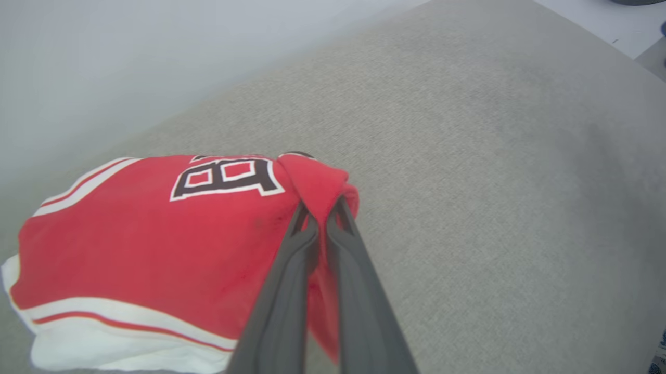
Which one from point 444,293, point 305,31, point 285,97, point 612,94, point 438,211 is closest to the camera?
point 444,293

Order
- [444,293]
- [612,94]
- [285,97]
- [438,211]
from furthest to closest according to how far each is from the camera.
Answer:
[612,94]
[285,97]
[438,211]
[444,293]

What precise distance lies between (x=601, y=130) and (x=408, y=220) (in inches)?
11.90

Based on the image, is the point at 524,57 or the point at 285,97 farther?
the point at 524,57

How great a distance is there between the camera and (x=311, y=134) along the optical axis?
272mm

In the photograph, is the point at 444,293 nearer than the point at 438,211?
Yes

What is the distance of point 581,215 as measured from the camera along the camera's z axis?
24.7 cm

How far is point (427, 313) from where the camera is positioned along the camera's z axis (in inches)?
7.70

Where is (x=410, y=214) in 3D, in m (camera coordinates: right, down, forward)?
(0.072, 0.032, 0.232)

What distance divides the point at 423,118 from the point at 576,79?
0.890 ft

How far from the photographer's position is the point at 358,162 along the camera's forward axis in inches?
10.06

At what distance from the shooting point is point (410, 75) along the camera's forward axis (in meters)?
0.330

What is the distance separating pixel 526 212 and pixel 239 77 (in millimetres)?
501

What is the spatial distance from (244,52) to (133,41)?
0.173 m

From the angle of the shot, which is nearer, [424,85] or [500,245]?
[500,245]

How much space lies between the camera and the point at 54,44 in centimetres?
29.1

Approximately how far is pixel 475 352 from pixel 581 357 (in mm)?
100

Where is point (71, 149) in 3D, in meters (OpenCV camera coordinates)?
(-0.416, -0.047, 0.386)

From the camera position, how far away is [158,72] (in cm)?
39.5

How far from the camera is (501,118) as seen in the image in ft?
0.978

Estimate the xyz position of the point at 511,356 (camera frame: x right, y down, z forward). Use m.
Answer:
(0.140, 0.138, 0.189)

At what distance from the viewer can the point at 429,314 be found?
19.5cm

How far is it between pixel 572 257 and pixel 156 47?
1.890ft
